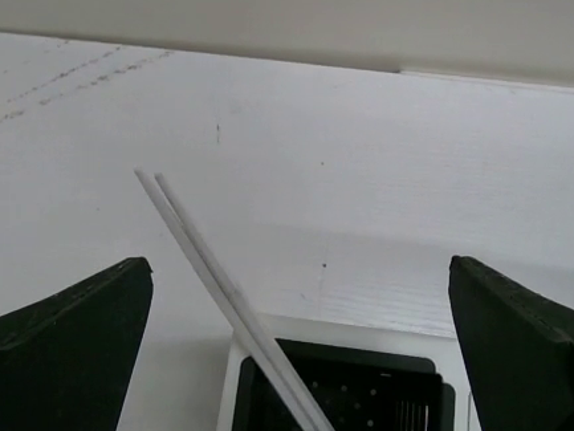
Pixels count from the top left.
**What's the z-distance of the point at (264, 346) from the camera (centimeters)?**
20.5 cm

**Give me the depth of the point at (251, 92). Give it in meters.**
0.392 m

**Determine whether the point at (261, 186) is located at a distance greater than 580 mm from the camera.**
No

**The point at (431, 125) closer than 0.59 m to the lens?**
Yes

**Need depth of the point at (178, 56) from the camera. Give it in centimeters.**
40.0 cm

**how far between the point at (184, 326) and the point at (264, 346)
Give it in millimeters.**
147 mm

